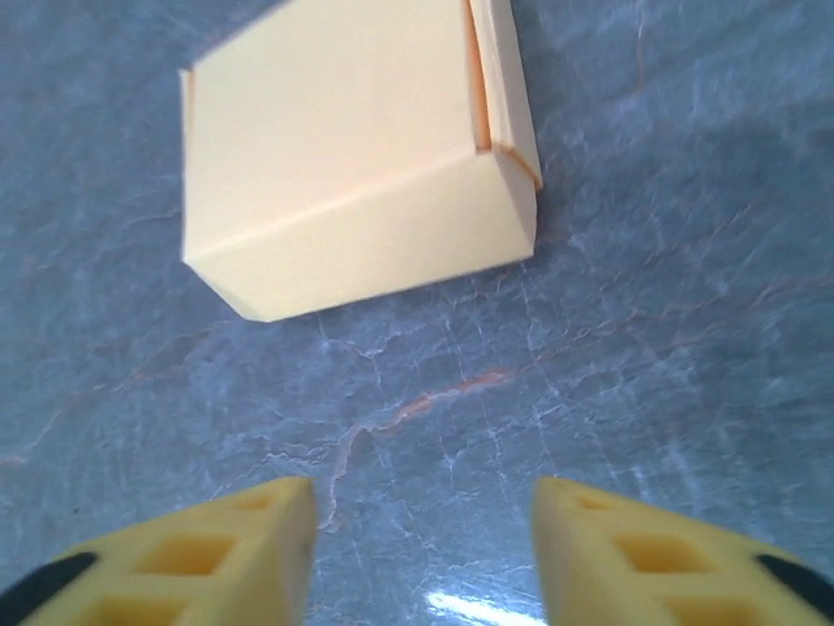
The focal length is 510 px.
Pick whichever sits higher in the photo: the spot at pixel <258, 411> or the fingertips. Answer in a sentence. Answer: The spot at pixel <258, 411> is higher in the photo.
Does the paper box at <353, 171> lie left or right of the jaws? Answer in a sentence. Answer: From the hand's current position, the paper box at <353, 171> is to the left.
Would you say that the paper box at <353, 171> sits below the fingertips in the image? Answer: No.
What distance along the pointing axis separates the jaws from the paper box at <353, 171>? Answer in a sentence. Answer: Projected onto the approach axis, the distance from the fingertips to the paper box at <353, 171> comes to 10.9 cm.
